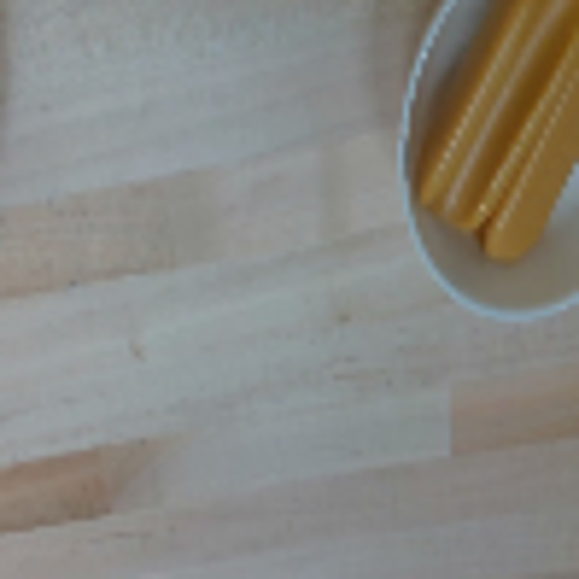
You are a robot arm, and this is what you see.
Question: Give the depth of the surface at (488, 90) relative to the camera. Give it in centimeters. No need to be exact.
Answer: Roughly 29 centimeters.

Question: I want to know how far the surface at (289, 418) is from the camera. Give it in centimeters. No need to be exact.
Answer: Roughly 35 centimeters from the viewpoint.

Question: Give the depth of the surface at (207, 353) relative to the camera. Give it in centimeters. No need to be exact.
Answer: About 34 centimeters from the camera.

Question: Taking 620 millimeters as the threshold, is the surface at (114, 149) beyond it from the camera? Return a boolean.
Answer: False

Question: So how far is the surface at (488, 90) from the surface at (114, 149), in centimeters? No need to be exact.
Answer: The distance is about 16 centimeters.

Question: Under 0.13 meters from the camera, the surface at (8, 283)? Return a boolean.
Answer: False

